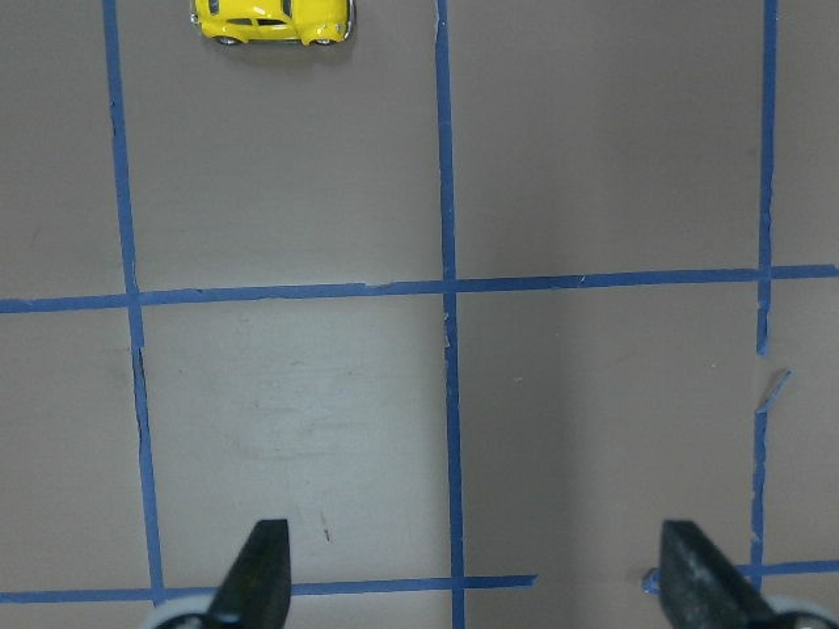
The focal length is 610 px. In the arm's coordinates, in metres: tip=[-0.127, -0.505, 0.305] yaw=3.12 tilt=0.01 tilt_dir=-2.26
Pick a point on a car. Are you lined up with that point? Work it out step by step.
Car: pixel (324, 22)
Going straight down, the gripper lands at: (437, 350)
Error right in the image ≈ -0.076 m
Error up in the image ≈ 0.236 m
Image right, in the arm's axes = (cos(yaw), sin(yaw)) = (cos(3.12), sin(3.12)) = (-1.000, 0.022)
Image up, in the arm's axes = (-sin(yaw), cos(yaw)) = (-0.022, -1.000)
Move = error right × image right + error up × image up = -0.076 × (-1.000, 0.022) + 0.236 × (-0.022, -1.000) = (0.071, -0.238) m
Goal = tip + move = (-0.127, -0.505) + (0.071, -0.238) = (-0.056, -0.743) m
Length of the move = √(0.071² + (-0.238)²) = 0.248 m
Lined up (within 0.02 m)? 0.248 ≥ 0.02, so no
